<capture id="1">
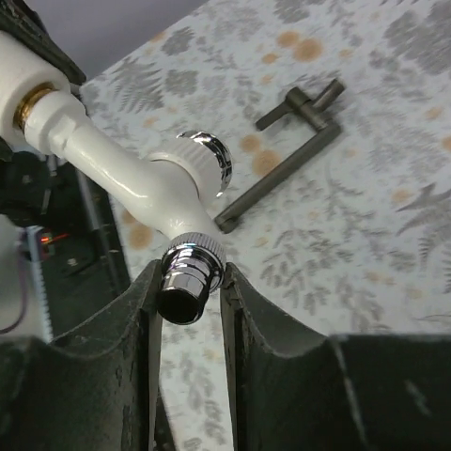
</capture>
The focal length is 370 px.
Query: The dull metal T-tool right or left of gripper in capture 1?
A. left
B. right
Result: B.
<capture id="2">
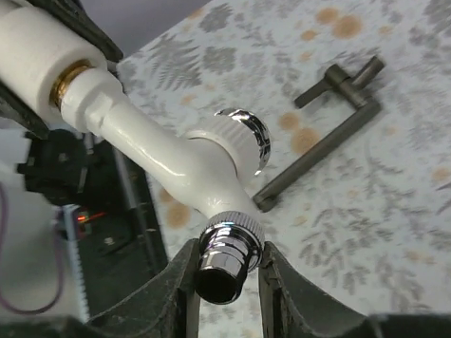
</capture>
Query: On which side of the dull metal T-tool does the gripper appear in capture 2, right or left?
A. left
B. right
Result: A.
